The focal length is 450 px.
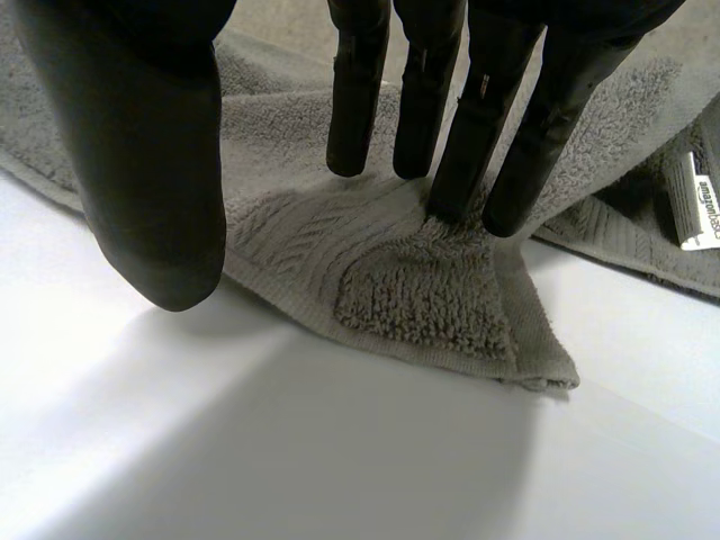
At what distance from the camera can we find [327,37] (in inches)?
28.05

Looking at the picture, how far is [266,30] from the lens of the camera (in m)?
0.77
